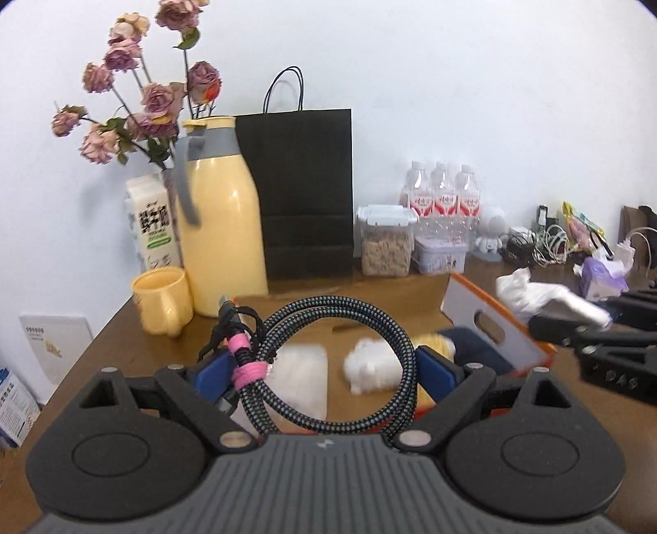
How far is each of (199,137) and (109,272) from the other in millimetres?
563

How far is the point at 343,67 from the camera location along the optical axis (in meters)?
0.561

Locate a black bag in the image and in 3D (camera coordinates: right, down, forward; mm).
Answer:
[305, 192], at (-39, -153, 562)

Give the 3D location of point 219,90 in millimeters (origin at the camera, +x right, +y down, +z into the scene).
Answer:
(-161, -276, 379)

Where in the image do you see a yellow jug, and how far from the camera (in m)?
(219,229), 0.430 m

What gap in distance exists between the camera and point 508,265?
667 mm

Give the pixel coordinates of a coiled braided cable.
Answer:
[328,366]

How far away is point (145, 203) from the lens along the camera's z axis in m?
0.473

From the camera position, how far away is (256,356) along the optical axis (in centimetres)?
13.5

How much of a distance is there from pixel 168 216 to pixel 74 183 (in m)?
0.419

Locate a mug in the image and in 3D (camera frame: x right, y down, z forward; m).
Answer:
(163,300), at (-0.232, 0.036, 0.394)

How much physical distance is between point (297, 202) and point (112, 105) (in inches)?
21.70

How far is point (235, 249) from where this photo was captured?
45.2 cm

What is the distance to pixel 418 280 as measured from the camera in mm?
440

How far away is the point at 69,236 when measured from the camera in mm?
647

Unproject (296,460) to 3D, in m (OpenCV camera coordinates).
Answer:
(-0.006, 0.037, 0.053)

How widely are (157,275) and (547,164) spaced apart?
0.986 metres

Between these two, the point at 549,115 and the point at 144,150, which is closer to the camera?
the point at 144,150

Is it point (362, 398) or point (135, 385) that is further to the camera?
point (362, 398)

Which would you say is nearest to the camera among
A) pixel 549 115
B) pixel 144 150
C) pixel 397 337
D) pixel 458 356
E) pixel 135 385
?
pixel 135 385

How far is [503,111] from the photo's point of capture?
1.992 feet
